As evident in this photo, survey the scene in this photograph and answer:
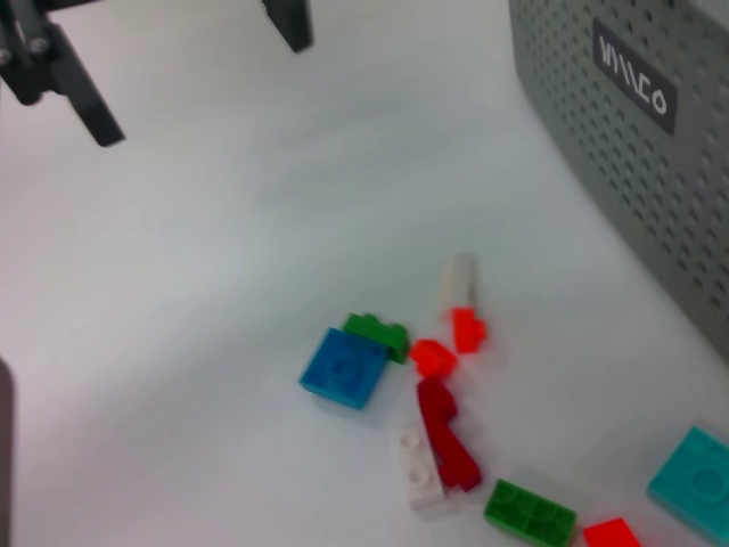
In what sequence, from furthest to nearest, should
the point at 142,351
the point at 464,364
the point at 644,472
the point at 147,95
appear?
the point at 147,95, the point at 142,351, the point at 464,364, the point at 644,472

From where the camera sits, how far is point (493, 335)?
323 millimetres

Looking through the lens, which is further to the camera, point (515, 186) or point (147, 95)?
point (147, 95)

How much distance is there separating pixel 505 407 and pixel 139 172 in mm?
292

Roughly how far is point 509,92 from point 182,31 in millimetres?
280

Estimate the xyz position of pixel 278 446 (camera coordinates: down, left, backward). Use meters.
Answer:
(0.077, 0.042, -0.316)

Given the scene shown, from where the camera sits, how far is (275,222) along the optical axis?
0.402 m

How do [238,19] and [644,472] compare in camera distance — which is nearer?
[644,472]

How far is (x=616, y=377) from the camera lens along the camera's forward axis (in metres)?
0.297

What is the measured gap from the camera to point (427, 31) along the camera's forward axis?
0.475m

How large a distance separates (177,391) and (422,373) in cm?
12.6

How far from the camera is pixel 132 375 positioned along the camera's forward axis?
0.360m

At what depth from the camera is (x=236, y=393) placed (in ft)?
1.109

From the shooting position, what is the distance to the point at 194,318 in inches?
14.69

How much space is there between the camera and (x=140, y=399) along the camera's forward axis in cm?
35.0

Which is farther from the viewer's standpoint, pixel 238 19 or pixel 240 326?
pixel 238 19

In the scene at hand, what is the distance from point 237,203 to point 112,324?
10.0 centimetres

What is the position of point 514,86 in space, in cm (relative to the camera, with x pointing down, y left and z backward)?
(-11.6, -8.7, -42.1)

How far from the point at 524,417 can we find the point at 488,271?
8.0 centimetres

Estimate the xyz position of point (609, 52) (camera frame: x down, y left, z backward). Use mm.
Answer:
(-85, -91, -265)

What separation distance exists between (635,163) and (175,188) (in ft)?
0.921

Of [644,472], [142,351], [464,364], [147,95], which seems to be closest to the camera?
[644,472]

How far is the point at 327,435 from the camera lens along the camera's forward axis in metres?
0.313
